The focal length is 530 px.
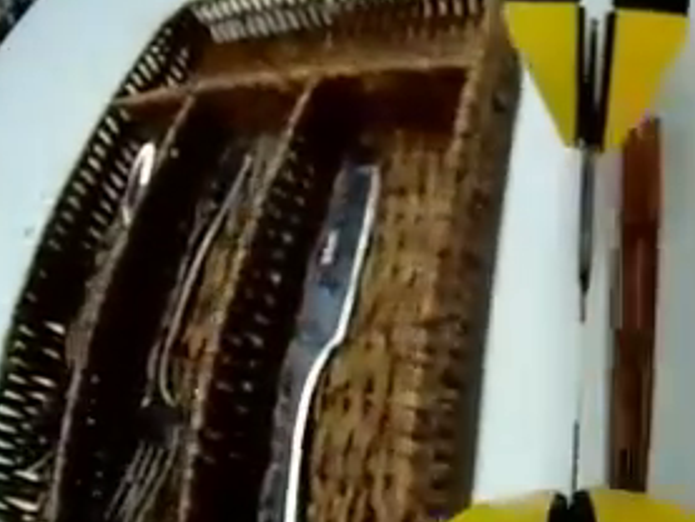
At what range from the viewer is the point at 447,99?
22.9 centimetres

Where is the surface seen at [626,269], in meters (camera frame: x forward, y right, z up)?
(0.188, 0.109, -0.003)

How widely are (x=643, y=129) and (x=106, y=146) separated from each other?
312mm

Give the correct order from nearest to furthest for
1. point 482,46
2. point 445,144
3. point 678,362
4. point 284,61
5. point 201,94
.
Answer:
point 678,362 < point 482,46 < point 445,144 < point 201,94 < point 284,61

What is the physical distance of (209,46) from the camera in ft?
1.212

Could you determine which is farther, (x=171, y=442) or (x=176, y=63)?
(x=176, y=63)

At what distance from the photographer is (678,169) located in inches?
7.92

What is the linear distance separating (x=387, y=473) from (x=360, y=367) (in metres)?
0.043

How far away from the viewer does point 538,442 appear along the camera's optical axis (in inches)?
6.93

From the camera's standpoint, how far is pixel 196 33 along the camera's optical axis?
359 mm

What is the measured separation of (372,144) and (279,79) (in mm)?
58

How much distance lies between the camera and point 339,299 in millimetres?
229

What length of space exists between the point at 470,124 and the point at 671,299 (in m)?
0.105

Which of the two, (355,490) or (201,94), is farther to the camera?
(201,94)

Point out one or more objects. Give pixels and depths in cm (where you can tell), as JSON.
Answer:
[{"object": "knife", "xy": [327, 324], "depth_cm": 22.6}, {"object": "brown wicker basket", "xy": [440, 400], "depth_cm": 16.5}, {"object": "thin silver utensil", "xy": [585, 304]}]

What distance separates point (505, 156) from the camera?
0.789 feet

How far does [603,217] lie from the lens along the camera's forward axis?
20.5 centimetres

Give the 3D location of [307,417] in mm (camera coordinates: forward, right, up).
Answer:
(211, -19, -62)
